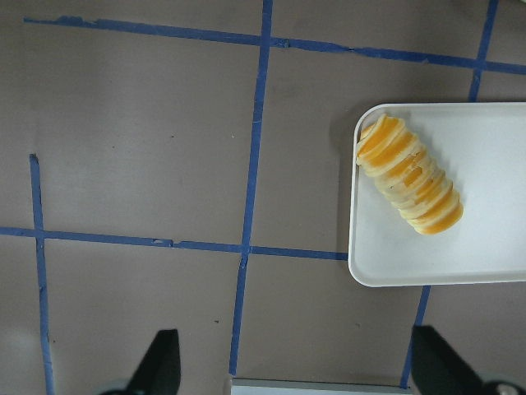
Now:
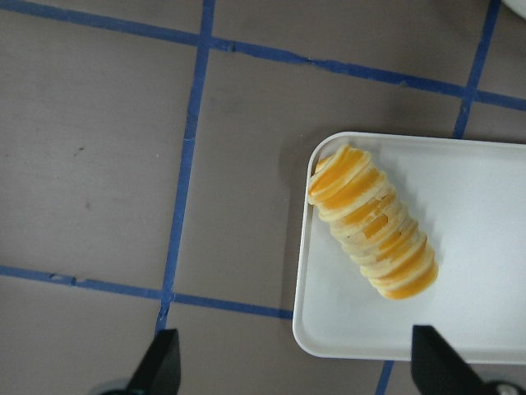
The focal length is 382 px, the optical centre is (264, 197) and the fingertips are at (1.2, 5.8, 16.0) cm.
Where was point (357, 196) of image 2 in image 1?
[397, 154]
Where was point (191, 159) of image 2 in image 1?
[260, 137]
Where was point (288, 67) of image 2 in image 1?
[333, 56]
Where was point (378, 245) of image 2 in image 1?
[415, 191]
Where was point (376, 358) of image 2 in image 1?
[416, 284]
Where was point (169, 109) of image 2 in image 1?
[240, 99]
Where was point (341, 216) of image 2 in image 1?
[385, 170]
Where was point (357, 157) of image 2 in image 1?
[394, 123]
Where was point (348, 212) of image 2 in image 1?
[391, 167]
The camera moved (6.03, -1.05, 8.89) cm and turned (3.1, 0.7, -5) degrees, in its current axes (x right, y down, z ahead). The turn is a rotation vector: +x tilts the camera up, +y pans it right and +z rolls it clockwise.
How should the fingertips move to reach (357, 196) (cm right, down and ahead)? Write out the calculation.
In image 1: (397, 154)
Lens distortion: small
With the camera's turn undone = (397, 154) rotated by (-3.1, -0.7, 5) degrees = (394, 186)
Disparity in x = 394 - 357 = 37 px
Pixels from centre = 394 - 264 = 130 px
Depth = (focal length * move right - pixels from centre * move ahead) / disparity = (382 * 6.03 - 130 * 8.89) / 37 = (2303.46 - 1155.7) / 37 = 1147.76 / 37 = 31.0 cm
Right of the camera = (x - centre x) * depth / focal length = (357 - 264) * 31.0 / 382 = 7.5 cm
Down from the camera = (y - centre y) * depth / focal length = (196 - 197) * 31.0 / 382 = -0.1 cm
Offset = (right, down, depth) - fingertips = (7.5, -0.1, 31.0) - (1.2, 5.8, 16.0) = (6.3, -5.9, 15.0) cm
If I closed now, would that point be between the fingertips? no
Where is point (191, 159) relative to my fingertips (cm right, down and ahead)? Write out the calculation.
In image 1: (260, 137)
Lens distortion: small
With the camera's turn undone = (260, 137) rotated by (-3.1, -0.7, 5) degrees = (260, 158)
Disparity in x = 260 - 191 = 69 px
Pixels from centre = 260 - 264 = -4 px
Depth = (focal length * move right - pixels from centre * move ahead) / disparity = (382 * 6.03 - (-4) * 8.89) / 69 = (2303.46 - (-35.56)) / 69 = 2339.02 / 69 = 33.9 cm
Right of the camera = (x - centre x) * depth / focal length = (191 - 264) * 33.9 / 382 = -6.5 cm
Down from the camera = (y - centre y) * depth / focal length = (159 - 197) * 33.9 / 382 = -3.4 cm
Offset = (right, down, depth) - fingertips = (-6.5, -3.4, 33.9) - (1.2, 5.8, 16.0) = (-7.7, -9.2, 17.9) cm
If I closed now, would that point be between the fingertips? no
